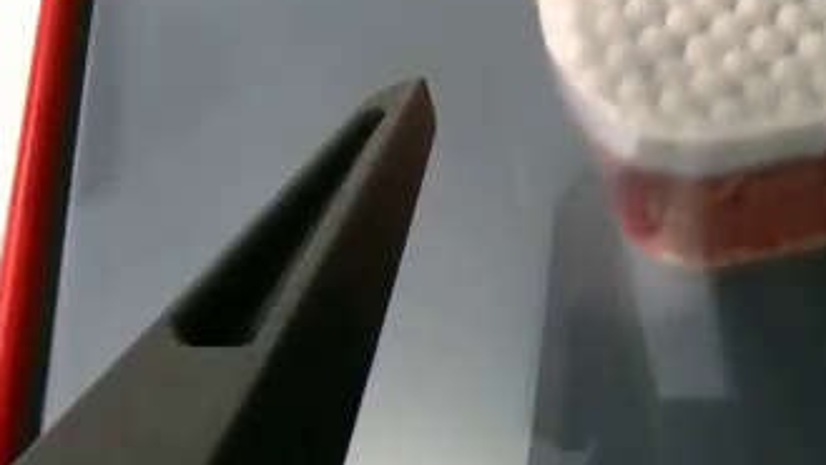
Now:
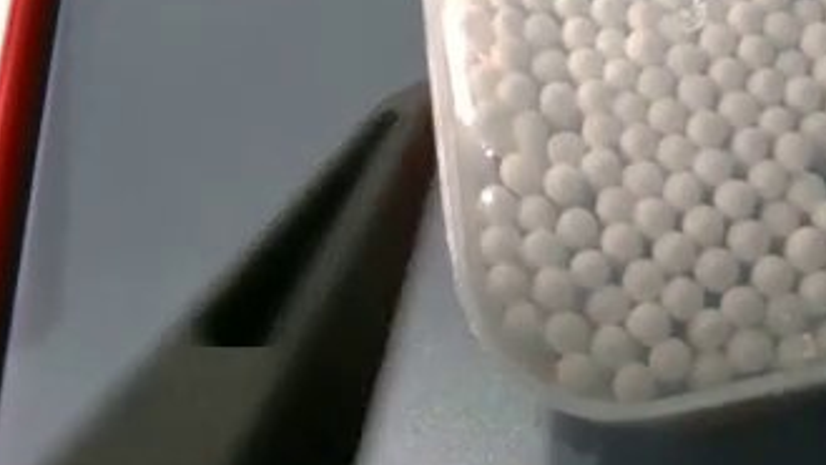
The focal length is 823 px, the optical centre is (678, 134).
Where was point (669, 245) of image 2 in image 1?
[725, 23]
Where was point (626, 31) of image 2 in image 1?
out of view
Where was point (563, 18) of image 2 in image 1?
out of view
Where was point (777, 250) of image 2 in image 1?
[819, 28]
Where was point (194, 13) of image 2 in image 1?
out of view
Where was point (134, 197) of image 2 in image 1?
[190, 59]
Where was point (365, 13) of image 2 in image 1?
out of view
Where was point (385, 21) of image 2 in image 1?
out of view
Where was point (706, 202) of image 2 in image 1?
out of view
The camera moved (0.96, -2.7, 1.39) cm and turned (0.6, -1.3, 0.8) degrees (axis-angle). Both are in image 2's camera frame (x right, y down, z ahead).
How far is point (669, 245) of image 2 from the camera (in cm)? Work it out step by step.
Same point in image 1: (725, 23)
Lens distortion: small
Corrected for the turn = (725, 23) rotated by (-0.6, 1.3, -0.8) degrees = (742, 31)
Shift in y = 31 - 245 = -214 px
Pixels from centre = 31 - 134 = -103 px
Depth = (focal length · move down - pixels from centre · move ahead) / shift = (823 · (-2.7) - (-103) · 1.39) / (-214) = (-2222.1 - (-143.17)) / (-214) = -2078.93 / (-214) = 9.7 cm
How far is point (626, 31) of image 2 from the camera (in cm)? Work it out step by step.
Same point in image 1: out of view, so can't triangulate
Estimated depth ≈ 10.5 cm
